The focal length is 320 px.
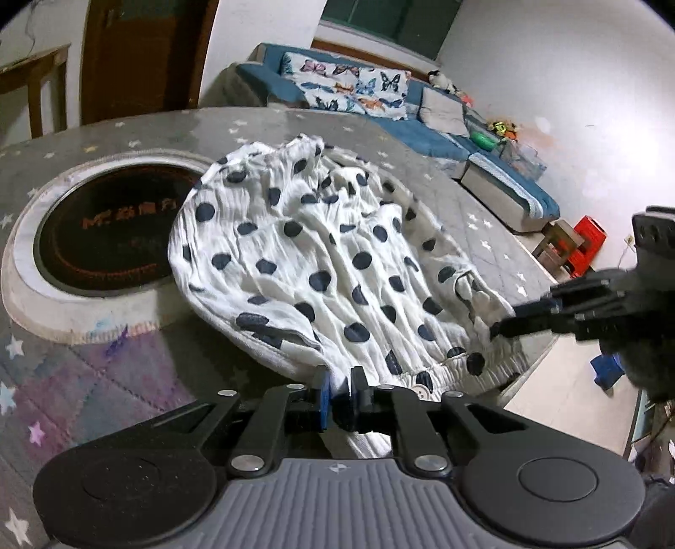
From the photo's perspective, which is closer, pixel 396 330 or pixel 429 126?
pixel 396 330

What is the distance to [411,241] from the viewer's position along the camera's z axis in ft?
1.139

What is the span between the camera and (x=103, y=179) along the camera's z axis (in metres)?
0.296

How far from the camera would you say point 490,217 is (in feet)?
1.771

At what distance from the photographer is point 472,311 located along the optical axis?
0.925ft

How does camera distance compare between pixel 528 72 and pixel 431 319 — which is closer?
pixel 431 319

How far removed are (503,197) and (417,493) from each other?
267.9 cm

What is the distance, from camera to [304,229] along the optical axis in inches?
11.09

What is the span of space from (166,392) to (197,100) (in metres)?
2.292

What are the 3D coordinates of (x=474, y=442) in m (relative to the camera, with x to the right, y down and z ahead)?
(0.033, 0.036, 0.066)

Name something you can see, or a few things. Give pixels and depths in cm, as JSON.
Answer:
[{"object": "round inset burner", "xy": [101, 228], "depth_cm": 24.9}, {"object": "polka-dot garment", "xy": [321, 262], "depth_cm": 27.0}]

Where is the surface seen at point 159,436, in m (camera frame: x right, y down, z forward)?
(-0.045, 0.034, 0.063)

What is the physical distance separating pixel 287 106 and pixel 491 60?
111.14 inches

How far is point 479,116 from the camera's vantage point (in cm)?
277.9

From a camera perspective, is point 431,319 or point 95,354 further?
point 431,319

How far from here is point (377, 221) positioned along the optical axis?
33.3cm

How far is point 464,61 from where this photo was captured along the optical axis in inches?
106.34

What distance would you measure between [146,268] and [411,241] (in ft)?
0.910
